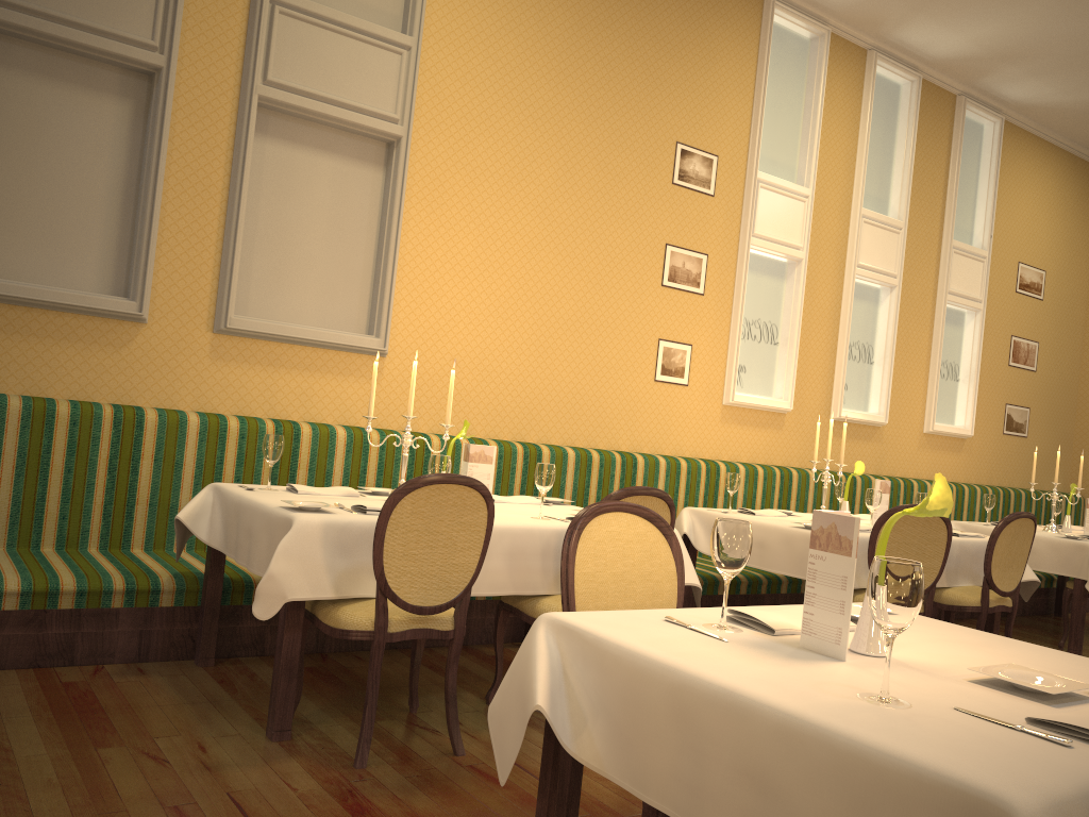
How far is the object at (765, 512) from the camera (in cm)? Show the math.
Endpoints: (737, 511), (786, 513)
Real size ≈ 28.5 cm
Apparent size = sqrt((786 - 737)^2 + (513 - 511)^2) = 49 px
Focal length ≈ 940 px
Distance from the camera = focal length * real size / apparent size = 940 * 28.5 / 49 = 546.7 cm
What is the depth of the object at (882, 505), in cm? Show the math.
Endpoints: (876, 478), (874, 524)
Real size ≈ 27.6 cm
Apparent size = sqrt((876 - 874)^2 + (524 - 478)^2) = 46 px
Distance from the camera = focal length * real size / apparent size = 940 * 27.6 / 46 = 564.0 cm
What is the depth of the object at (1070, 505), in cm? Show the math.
Endpoints: (1076, 486), (1065, 532)
Real size ≈ 36.6 cm
Apparent size = sqrt((1076 - 1065)^2 + (532 - 486)^2) = 47 px
Distance from the camera = focal length * real size / apparent size = 940 * 36.6 / 47 = 732.0 cm
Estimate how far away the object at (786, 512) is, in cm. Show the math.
Endpoints: (763, 511), (803, 514)
Real size ≈ 24.3 cm
Apparent size = sqrt((803 - 763)^2 + (514 - 511)^2) = 40 px
Distance from the camera = focal length * real size / apparent size = 940 * 24.3 / 40 = 571.0 cm
